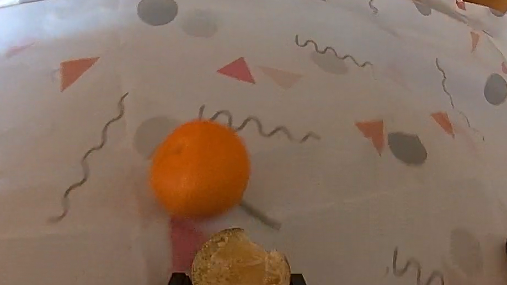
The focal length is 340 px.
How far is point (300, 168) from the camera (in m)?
0.17
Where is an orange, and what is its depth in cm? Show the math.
Position in the image: (199, 174)
Edges: (152, 163), (249, 175)
Size in pixels = sqrt((249 - 152)^2 + (175 - 163)^2) = 98 px
True size: about 3.8 cm
Depth = focal length * true size / size in pixels = 340 * 3.8 / 98 = 13.2 cm
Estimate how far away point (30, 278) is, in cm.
11.2
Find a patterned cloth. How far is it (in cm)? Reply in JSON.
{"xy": [9, 229], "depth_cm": 12.0}
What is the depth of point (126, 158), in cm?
15.3
